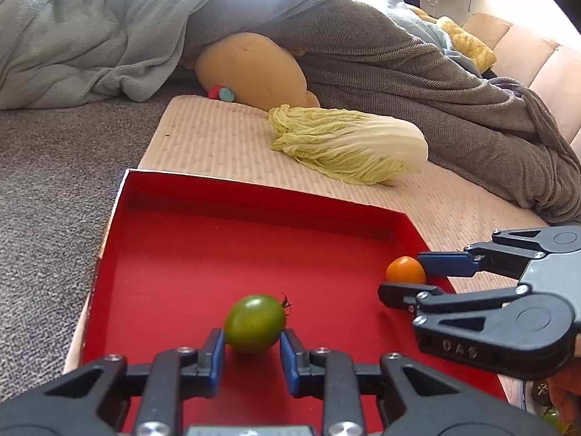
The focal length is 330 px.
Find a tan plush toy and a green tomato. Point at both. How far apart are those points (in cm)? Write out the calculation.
Tan plush toy: at (246, 68), depth ~ 41.1 cm
Green tomato: at (256, 320), depth ~ 14.7 cm
Difference across the image ~ 29.8 cm
Depth difference = 41.1 - 14.7 = 26.4 cm
Straight-line distance = sqrt(difference across the image**2 + depth difference**2) = sqrt(29.8**2 + 26.4**2) = 39.8 cm
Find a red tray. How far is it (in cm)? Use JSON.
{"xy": [190, 245], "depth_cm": 21.8}
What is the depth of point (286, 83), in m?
0.43
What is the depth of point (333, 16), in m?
0.42
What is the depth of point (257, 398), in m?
0.16
